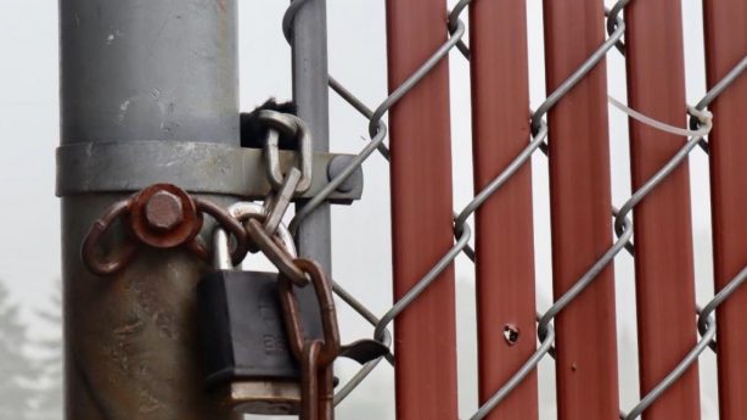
* **pixel (130,406) distance from the black padlock at (248,335):** 57 mm.
* **d(pixel (147,345), pixel (129,26)):** 126 mm.
* **the black padlock at (248,335) depth from viewpoint:** 750 mm.
* **camera-to-pixel (129,26) distance:** 764 mm.
* **range to pixel (147,345):** 769 mm.
* **camera range to pixel (130,406):** 767 mm.
* **viewer distance to pixel (215,65):** 778 mm.
